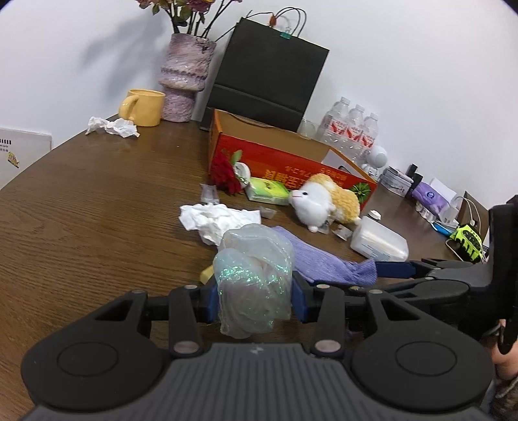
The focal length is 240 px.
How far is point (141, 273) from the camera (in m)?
0.181
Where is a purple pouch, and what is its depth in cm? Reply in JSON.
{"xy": [423, 193], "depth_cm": 70.2}
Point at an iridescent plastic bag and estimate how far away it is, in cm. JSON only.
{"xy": [254, 259], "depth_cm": 13.2}
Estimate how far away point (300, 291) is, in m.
0.111
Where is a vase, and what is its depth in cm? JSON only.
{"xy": [189, 53], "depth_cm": 47.3}
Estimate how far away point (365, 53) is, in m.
0.605
